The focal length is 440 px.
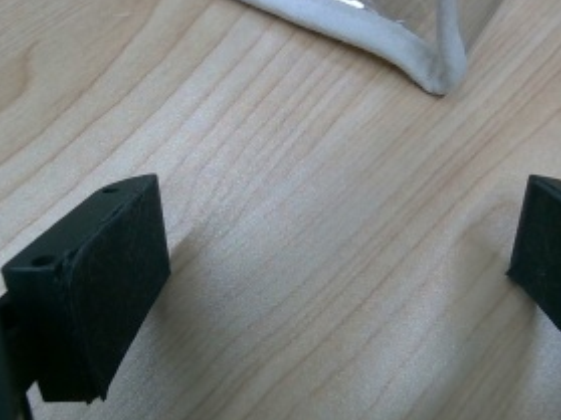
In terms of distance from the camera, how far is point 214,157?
116 mm

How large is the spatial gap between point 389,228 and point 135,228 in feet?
0.19

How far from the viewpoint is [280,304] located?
3.92 inches

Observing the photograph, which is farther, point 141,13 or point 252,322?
point 141,13

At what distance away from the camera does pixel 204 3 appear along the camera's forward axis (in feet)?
0.45

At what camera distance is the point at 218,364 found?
0.10 metres

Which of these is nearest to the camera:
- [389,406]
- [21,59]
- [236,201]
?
[389,406]

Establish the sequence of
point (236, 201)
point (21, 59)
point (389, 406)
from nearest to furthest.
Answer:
point (389, 406)
point (236, 201)
point (21, 59)

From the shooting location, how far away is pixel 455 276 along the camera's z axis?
0.328 feet

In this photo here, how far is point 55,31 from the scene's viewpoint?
0.14 meters

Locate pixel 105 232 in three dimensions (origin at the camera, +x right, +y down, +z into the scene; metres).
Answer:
(-0.027, 0.003, 0.070)

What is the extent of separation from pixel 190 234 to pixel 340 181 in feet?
0.13

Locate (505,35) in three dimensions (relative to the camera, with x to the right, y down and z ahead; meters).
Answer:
(0.069, -0.054, 0.129)

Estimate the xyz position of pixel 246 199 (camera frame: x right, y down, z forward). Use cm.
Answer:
(-0.8, -0.3, 11.0)

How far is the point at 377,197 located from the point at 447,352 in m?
0.04

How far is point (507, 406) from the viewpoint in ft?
0.29

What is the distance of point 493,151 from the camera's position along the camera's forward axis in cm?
11.3

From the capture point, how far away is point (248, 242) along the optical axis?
106mm

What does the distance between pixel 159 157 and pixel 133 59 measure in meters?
0.04

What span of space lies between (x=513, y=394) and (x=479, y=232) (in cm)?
3.8

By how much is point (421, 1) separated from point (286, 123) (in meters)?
0.06

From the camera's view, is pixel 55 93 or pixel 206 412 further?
pixel 55 93

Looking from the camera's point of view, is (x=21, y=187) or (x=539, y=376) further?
(x=21, y=187)
